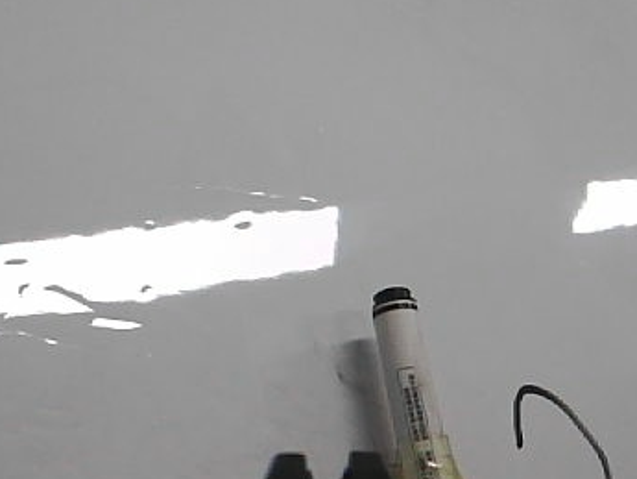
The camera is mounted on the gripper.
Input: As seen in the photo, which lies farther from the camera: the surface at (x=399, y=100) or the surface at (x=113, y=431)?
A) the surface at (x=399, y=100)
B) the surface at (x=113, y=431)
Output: A
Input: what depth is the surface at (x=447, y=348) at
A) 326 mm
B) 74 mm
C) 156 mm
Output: A
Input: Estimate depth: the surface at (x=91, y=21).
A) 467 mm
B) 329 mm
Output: B
